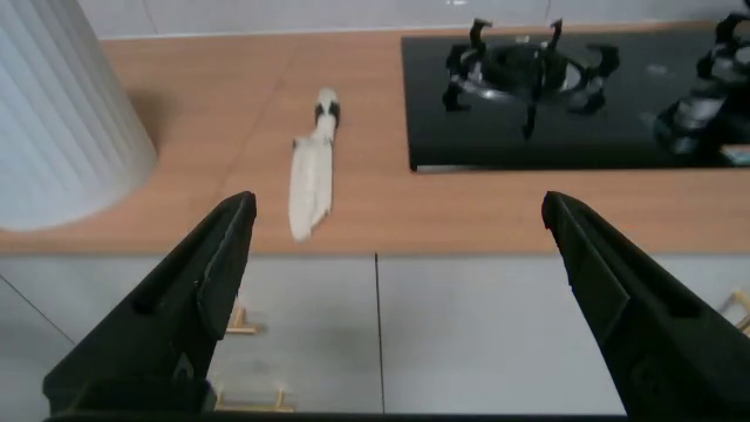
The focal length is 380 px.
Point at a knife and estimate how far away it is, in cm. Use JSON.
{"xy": [311, 182], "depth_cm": 33.8}
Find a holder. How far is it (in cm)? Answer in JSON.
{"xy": [59, 117], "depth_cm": 31.4}
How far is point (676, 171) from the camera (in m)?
0.349
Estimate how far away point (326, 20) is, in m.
0.753
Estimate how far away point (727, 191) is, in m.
0.328
